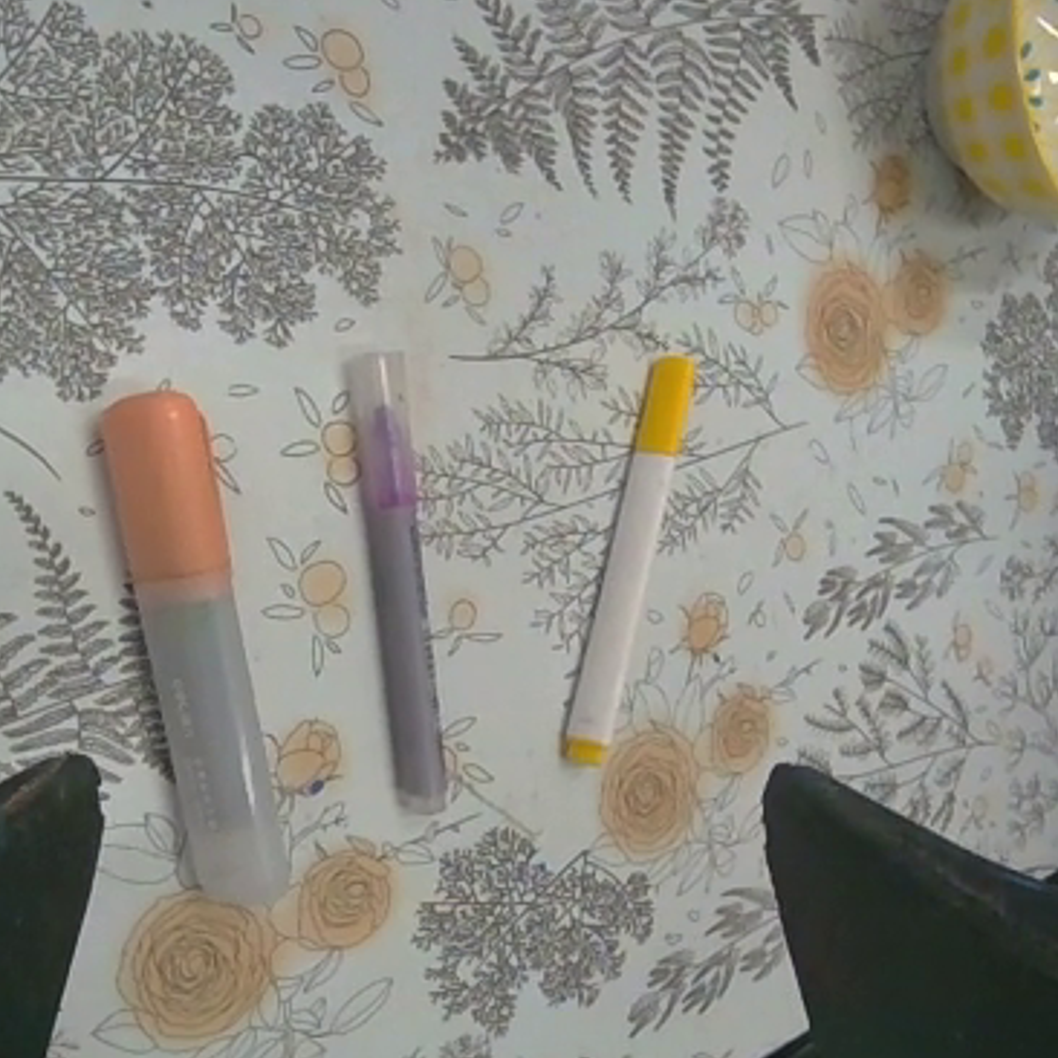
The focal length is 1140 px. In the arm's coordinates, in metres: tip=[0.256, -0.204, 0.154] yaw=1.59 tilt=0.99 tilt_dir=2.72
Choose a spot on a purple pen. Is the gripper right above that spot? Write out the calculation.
Purple pen: pixel (377, 380)
Going straight down, the gripper lands at: (116, 718)
Offset right in the image ≈ 0.062 m
Offset up in the image ≈ 0.084 m
Image right, in the arm's axes = (cos(yaw), sin(yaw)) = (cos(1.59), sin(1.59)) = (-0.019, 1.000)
Image up, in the arm's axes = (-sin(yaw), cos(yaw)) = (-1.000, -0.019)
Move = offset right * image right + offset up * image up = 0.062 * (-0.019, 1.000) + 0.084 * (-1.000, -0.019) = (-0.085, 0.060) m
Target = tip + move = (0.256, -0.204) + (-0.085, 0.060) = (0.171, -0.144) m
Length of the move = sqrt((-0.085)^2 + 0.060^2) = 0.104 m
Lined up (within 0.02 m)? 0.104 >= 0.02, so no
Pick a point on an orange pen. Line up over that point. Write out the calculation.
Orange pen: pixel (157, 440)
Going straight down, the gripper lands at: (116, 718)
Offset right in the image ≈ 0.002 m
Offset up in the image ≈ 0.062 m
Image right, in the arm's axes = (cos(yaw), sin(yaw)) = (cos(1.59), sin(1.59)) = (-0.019, 1.000)
Image up, in the arm's axes = (-sin(yaw), cos(yaw)) = (-1.000, -0.019)
Move = offset right * image right + offset up * image up = 0.002 * (-0.019, 1.000) + 0.062 * (-1.000, -0.019) = (-0.062, 0.001) m
Target = tip + move = (0.256, -0.204) + (-0.062, 0.001) = (0.194, -0.203) m
Length of the move = sqrt((-0.062)^2 + 0.001^2) = 0.062 m
Lined up to begin with (within 0.02 m)? 0.062 >= 0.02, so no
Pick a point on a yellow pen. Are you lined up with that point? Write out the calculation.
Yellow pen: pixel (672, 380)
Going straight down, the gripper lands at: (116, 718)
Offset right in the image ≈ 0.159 m
Offset up in the image ≈ 0.095 m
Image right, in the arm's axes = (cos(yaw), sin(yaw)) = (cos(1.59), sin(1.59)) = (-0.019, 1.000)
Image up, in the arm's axes = (-sin(yaw), cos(yaw)) = (-1.000, -0.019)
Move = offset right * image right + offset up * image up = 0.159 * (-0.019, 1.000) + 0.095 * (-1.000, -0.019) = (-0.098, 0.157) m
Target = tip + move = (0.256, -0.204) + (-0.098, 0.157) = (0.158, -0.047) m
Length of the move = sqrt((-0.098)^2 + 0.157^2) = 0.185 m
Lined up (within 0.02 m)? 0.185 >= 0.02, so no
